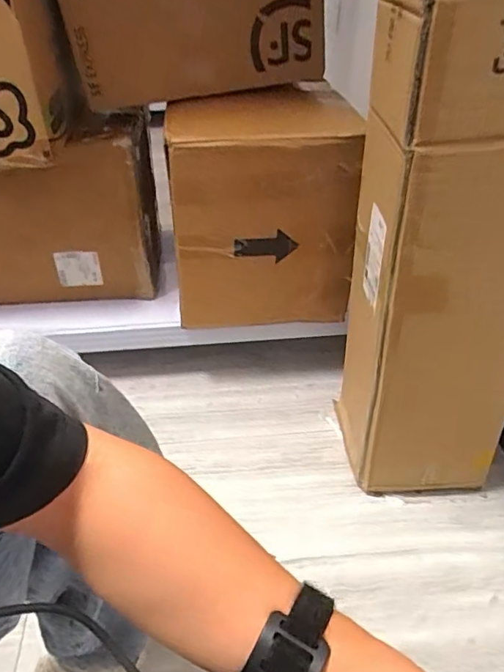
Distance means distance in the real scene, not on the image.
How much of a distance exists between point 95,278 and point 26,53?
0.393 metres

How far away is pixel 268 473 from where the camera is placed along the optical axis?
2.830 feet

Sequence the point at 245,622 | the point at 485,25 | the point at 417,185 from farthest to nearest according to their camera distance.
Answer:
the point at 417,185
the point at 485,25
the point at 245,622

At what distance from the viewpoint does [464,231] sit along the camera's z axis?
569 mm

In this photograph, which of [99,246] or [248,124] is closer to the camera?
[248,124]

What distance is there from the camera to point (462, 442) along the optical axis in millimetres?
728

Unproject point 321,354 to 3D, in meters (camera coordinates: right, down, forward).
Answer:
(0.148, 0.040, 1.102)

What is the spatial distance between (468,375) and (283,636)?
490 mm

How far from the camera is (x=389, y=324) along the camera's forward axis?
651 mm

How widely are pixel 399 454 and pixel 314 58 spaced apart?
0.651 m

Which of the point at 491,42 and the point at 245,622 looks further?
the point at 491,42

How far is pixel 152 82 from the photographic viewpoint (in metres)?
1.043

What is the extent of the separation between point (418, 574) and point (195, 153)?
0.681 metres

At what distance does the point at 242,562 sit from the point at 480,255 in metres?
0.451

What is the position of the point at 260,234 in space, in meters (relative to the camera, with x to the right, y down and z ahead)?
(0.013, -0.163, 0.828)

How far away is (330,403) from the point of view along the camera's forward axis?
3.249 ft

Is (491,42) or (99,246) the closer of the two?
(491,42)

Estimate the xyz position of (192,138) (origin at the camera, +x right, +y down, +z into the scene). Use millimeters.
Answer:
(-86, -281, 740)

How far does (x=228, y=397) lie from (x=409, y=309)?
1.560 feet

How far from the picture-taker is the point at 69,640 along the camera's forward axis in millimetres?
459

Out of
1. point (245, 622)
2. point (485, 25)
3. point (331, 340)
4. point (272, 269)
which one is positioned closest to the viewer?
point (245, 622)

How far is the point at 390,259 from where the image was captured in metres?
0.604

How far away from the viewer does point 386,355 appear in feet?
2.228
